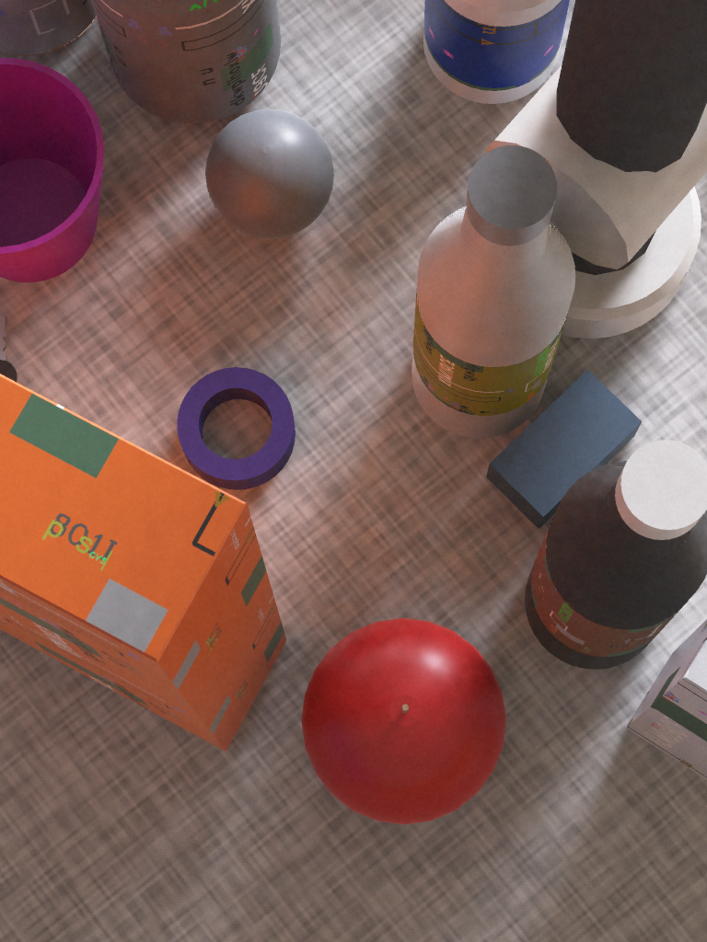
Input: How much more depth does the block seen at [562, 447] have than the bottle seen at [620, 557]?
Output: Just about 0.163 meters.
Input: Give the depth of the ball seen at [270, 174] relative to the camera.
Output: 0.881 meters from the camera.
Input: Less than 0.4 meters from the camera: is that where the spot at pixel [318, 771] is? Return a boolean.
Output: false
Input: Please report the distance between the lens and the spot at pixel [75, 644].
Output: Approximately 0.719 meters.
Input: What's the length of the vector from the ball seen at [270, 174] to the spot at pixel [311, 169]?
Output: roughly 0.019 meters
